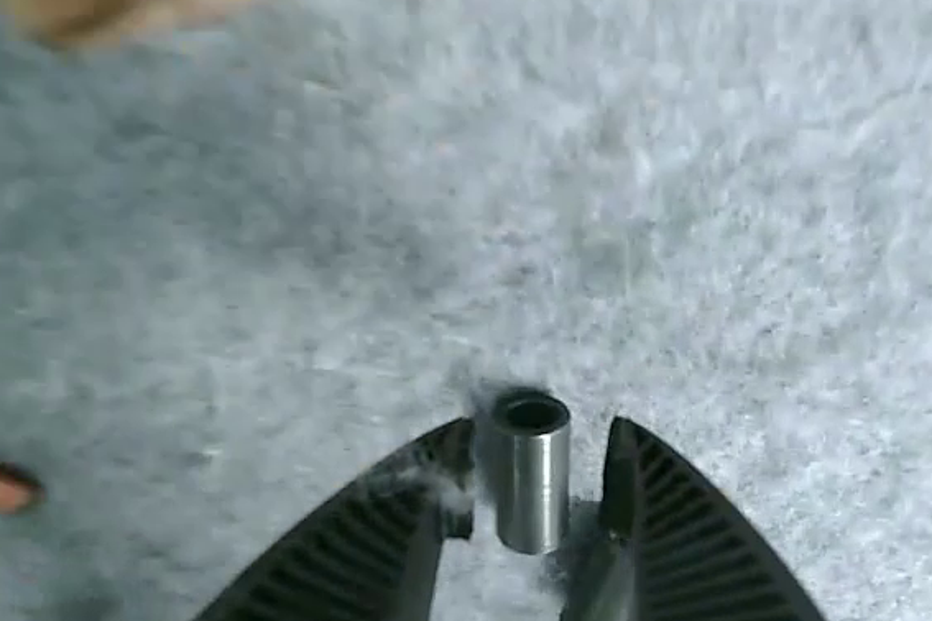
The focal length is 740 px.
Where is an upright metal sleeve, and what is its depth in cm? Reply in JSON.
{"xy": [531, 469], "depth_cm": 16.9}
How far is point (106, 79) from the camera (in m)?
0.152
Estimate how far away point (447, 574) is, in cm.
19.6
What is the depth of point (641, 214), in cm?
16.0
